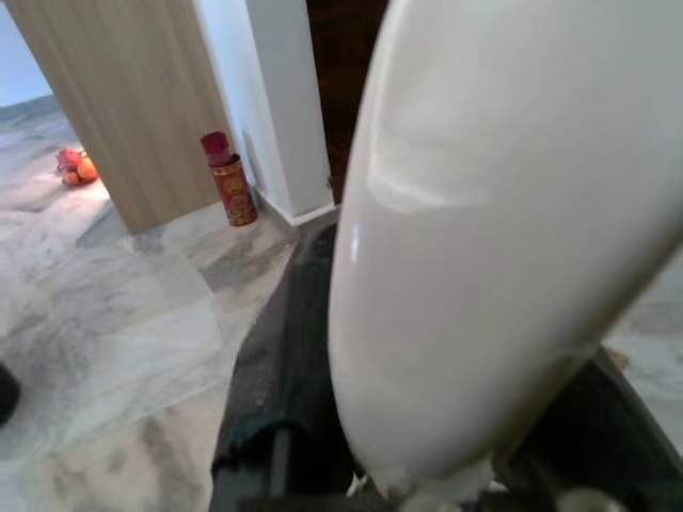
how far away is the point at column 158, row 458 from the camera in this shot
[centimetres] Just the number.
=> 89
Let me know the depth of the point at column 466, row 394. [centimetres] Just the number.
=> 6
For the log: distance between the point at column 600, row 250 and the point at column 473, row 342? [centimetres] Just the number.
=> 2
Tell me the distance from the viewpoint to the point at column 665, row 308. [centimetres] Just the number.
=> 102
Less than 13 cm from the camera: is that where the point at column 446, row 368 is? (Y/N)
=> Y.
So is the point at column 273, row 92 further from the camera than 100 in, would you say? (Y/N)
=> N.
